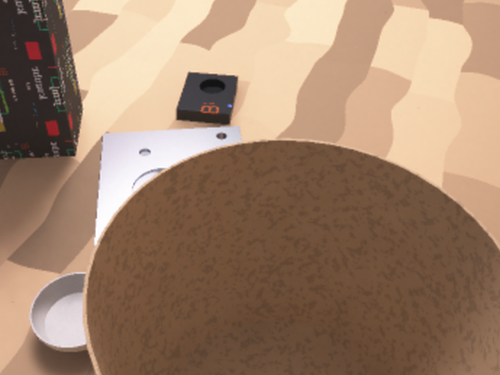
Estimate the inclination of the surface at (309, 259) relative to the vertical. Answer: 13°.
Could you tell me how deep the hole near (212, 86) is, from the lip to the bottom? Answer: 0.9 cm.
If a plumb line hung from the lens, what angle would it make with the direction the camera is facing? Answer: 45°.
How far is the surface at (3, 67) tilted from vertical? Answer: 0°.
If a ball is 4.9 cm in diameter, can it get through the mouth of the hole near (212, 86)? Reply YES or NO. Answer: NO.
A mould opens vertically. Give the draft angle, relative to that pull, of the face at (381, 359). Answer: 23°.
